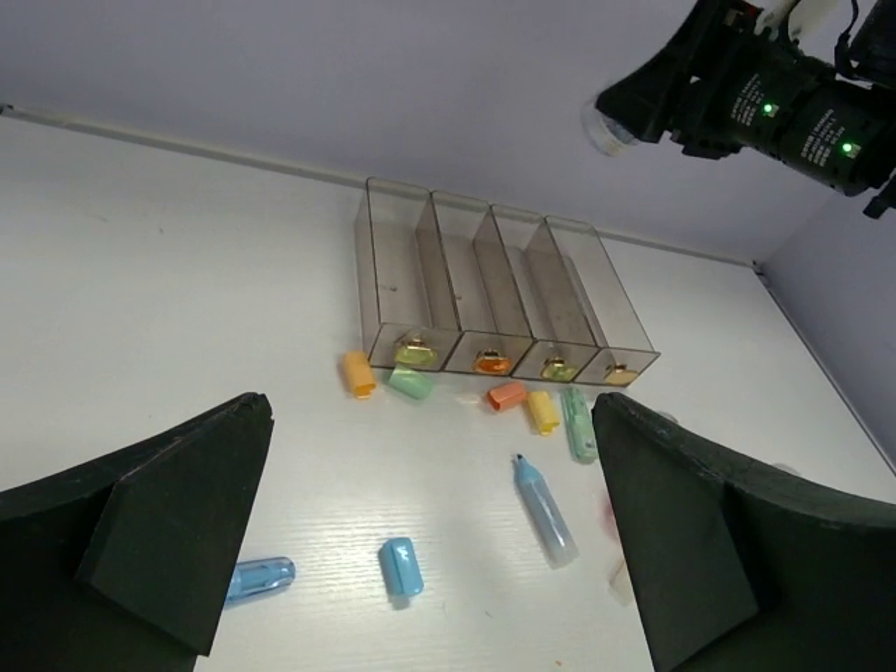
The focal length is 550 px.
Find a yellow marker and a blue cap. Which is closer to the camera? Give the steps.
Yellow marker: at (542, 409), depth ≈ 55.5 cm
Blue cap: at (402, 577), depth ≈ 40.1 cm
Depths: 40.1 < 55.5
Closer: blue cap
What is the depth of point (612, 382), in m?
0.626
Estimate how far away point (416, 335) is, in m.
0.506
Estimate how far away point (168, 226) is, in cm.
55.0
